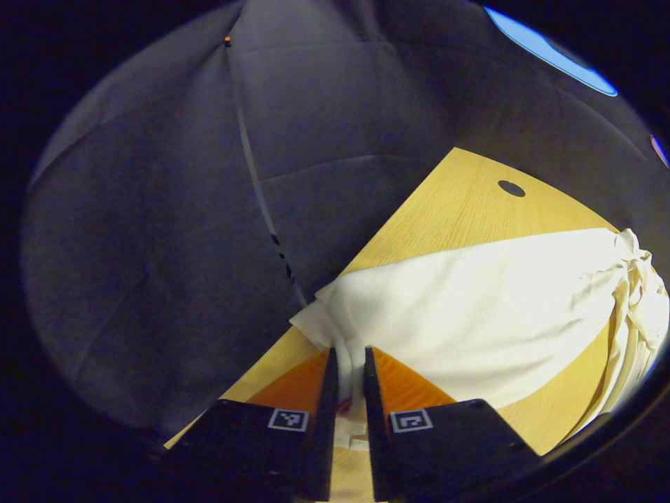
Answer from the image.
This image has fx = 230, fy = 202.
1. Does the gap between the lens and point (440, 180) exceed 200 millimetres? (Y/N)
Y
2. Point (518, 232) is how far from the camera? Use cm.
22.9 centimetres
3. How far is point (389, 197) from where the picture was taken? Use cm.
58.5 centimetres
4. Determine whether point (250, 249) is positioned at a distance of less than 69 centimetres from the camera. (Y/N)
Y
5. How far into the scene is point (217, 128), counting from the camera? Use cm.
28.8 centimetres
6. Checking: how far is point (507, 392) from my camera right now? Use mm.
91 millimetres
